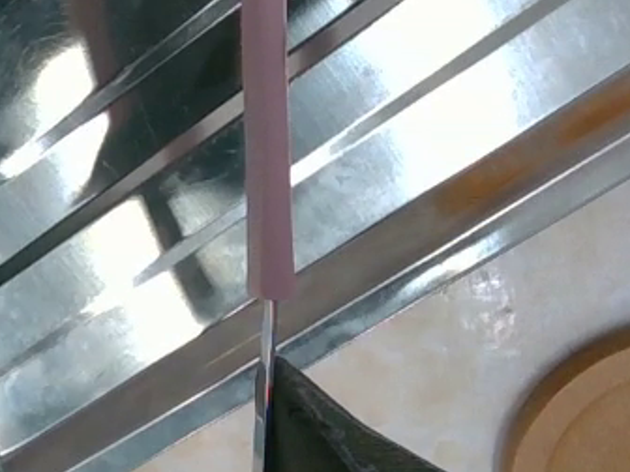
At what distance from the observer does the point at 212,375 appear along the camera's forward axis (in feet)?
0.714

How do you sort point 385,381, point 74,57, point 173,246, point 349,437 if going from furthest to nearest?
point 385,381 > point 173,246 > point 74,57 > point 349,437

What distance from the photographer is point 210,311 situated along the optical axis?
219 mm

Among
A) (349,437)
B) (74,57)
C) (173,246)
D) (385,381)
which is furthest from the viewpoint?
(385,381)

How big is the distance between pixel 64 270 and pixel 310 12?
0.091 metres

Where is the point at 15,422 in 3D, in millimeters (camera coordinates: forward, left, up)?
(226, 88, -55)

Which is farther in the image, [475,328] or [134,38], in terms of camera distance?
[475,328]

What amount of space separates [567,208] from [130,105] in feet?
0.351

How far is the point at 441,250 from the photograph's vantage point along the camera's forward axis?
0.209 meters

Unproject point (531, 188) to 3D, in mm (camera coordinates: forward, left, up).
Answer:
(205, -50, 11)

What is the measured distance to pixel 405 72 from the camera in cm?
20.2

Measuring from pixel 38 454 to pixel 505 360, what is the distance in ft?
0.441

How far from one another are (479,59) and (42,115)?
10.6 centimetres

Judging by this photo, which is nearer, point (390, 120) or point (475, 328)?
point (390, 120)

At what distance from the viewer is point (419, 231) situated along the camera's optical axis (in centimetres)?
21.1

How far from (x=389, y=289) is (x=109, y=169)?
0.077m

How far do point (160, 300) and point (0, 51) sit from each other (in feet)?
0.253

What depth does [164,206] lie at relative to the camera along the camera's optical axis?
208mm

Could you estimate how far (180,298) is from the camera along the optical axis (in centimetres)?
21.7

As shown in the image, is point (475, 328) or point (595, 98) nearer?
point (595, 98)

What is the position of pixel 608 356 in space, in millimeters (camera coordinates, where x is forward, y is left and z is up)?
(228, -74, -32)

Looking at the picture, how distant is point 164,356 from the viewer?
0.731ft

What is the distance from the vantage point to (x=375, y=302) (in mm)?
212
